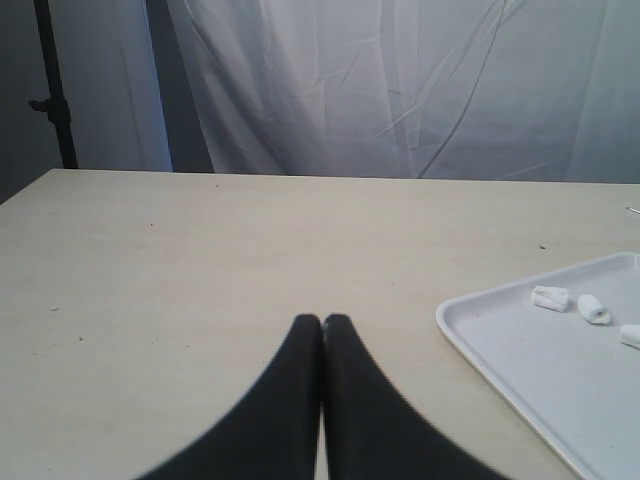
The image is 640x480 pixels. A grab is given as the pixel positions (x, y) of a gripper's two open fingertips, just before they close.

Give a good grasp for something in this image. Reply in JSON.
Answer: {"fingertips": [[570, 291], [617, 334]]}

